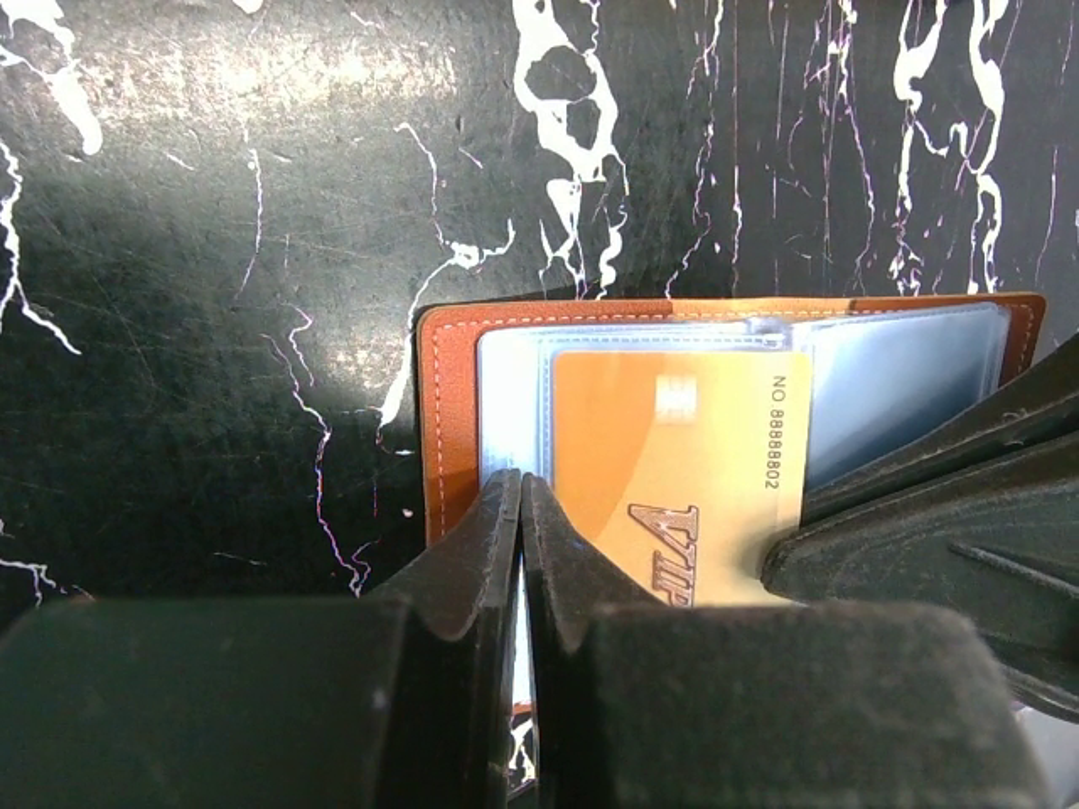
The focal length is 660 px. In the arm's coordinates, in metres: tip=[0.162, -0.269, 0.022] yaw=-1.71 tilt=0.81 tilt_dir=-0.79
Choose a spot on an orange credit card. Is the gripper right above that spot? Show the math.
Orange credit card: at (675, 482)
Spot straight below the gripper: (499, 479)
Error right in the picture ~ 0.029 m
Error up in the picture ~ 0.003 m
Picture right, in the arm's axes = (cos(yaw), sin(yaw)) = (cos(-1.71), sin(-1.71)) = (-0.139, -0.990)
Picture up, in the arm's axes = (-sin(yaw), cos(yaw)) = (0.990, -0.139)
Move = error right * picture right + error up * picture up = 0.029 * (-0.139, -0.990) + 0.003 * (0.990, -0.139) = (-0.001, -0.029) m
Target = tip + move = (0.162, -0.269) + (-0.001, -0.029) = (0.161, -0.298) m
Distance to move = sqrt((-0.001)**2 + (-0.029)**2) = 0.029 m
Lined up (within 0.02 m)? 0.029 >= 0.02, so no
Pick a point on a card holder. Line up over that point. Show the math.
Card holder: at (452, 396)
Spot straight below the gripper: (499, 479)
Error right in the picture ~ -0.013 m
Error up in the picture ~ 0.022 m
Picture right, in the arm's axes = (cos(yaw), sin(yaw)) = (cos(-1.71), sin(-1.71)) = (-0.139, -0.990)
Picture up, in the arm's axes = (-sin(yaw), cos(yaw)) = (0.990, -0.139)
Move = error right * picture right + error up * picture up = -0.013 * (-0.139, -0.990) + 0.022 * (0.990, -0.139) = (0.024, 0.010) m
Target = tip + move = (0.162, -0.269) + (0.024, 0.010) = (0.186, -0.259) m
Distance to move = sqrt(0.024**2 + 0.010**2) = 0.026 m
Lined up to begin with (within 0.02 m)? 0.026 >= 0.02, so no
